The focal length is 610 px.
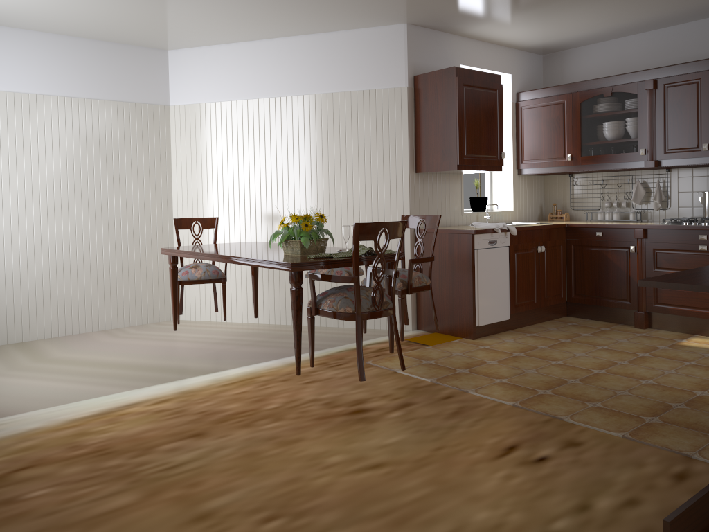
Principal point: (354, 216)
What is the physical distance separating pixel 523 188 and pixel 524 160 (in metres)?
0.29

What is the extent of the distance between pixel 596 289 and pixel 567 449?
280cm

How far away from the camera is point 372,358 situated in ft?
13.4

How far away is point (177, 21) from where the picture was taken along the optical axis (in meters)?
4.67

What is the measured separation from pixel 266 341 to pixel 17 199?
7.36ft

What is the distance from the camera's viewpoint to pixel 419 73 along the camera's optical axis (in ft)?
16.3

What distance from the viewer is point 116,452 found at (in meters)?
2.60

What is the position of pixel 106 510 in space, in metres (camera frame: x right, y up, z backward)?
(-0.85, -1.01, -2.11)

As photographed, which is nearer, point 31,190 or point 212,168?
point 31,190

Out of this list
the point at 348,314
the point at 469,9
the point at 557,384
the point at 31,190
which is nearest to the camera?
the point at 348,314

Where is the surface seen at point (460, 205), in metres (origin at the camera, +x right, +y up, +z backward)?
(0.92, 0.10, -5.28)

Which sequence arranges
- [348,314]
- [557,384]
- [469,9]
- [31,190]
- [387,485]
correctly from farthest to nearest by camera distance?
[31,190]
[469,9]
[557,384]
[348,314]
[387,485]

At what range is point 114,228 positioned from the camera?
5.24 metres

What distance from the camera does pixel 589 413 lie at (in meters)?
2.93

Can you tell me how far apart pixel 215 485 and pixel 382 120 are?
328 centimetres

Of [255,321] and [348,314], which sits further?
[255,321]

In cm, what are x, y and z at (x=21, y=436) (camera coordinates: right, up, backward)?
(-153, -101, -282)

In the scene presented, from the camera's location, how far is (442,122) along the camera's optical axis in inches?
185

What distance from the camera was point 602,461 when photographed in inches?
95.0

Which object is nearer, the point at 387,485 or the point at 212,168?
the point at 387,485

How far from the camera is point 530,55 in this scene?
592cm

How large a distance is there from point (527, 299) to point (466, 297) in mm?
681

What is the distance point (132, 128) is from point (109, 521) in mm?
3920
